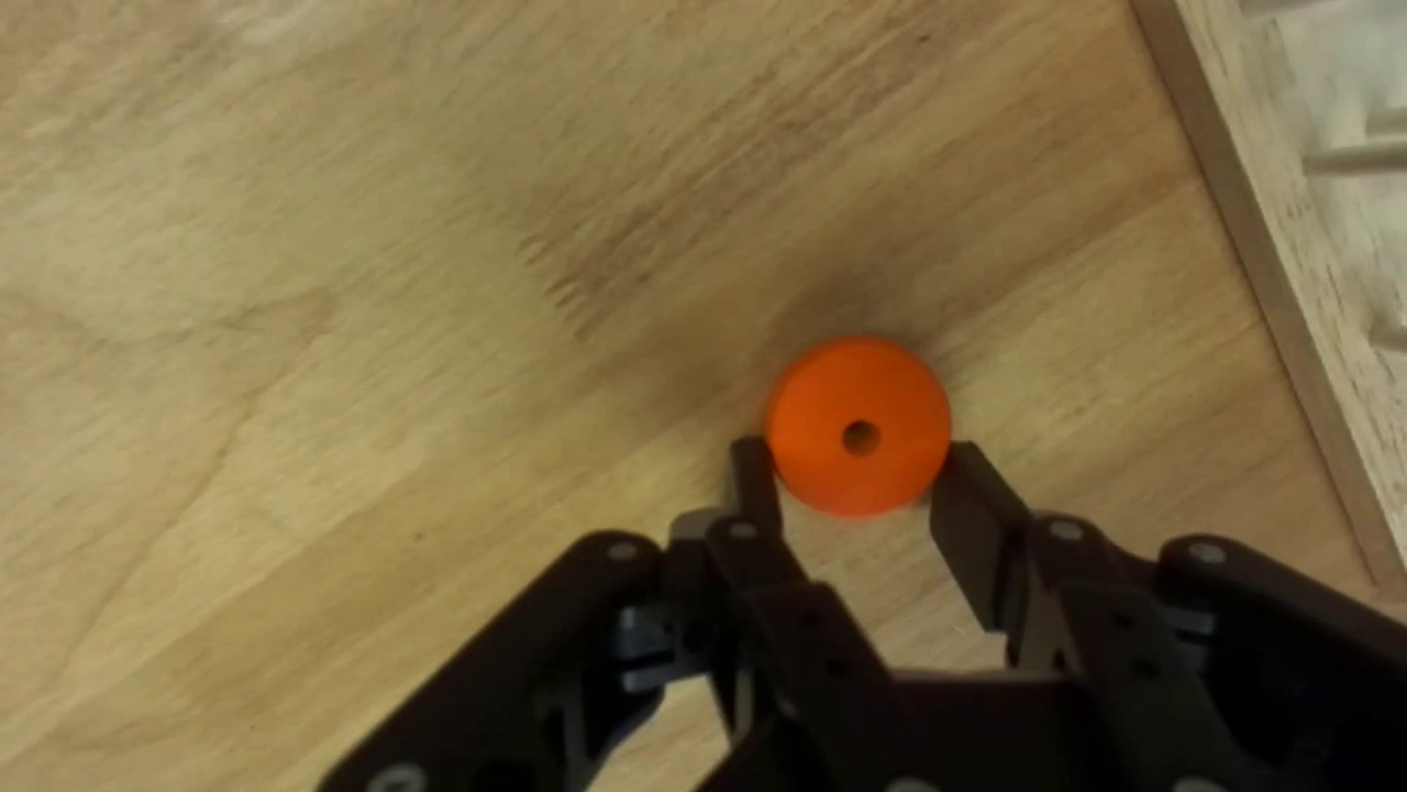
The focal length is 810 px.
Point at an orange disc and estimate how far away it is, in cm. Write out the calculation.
Location: (857, 414)
Endpoints: (773, 455), (946, 397)
Apparent span = sqrt((946 - 773)^2 + (455 - 397)^2) = 182 px
True span ≈ 3.5 cm
Depth = focal length * true span / apparent span = 810 * 3.5 / 182 = 15.6 cm
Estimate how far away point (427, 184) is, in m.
0.15
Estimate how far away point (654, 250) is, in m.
0.16
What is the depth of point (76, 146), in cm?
14.3
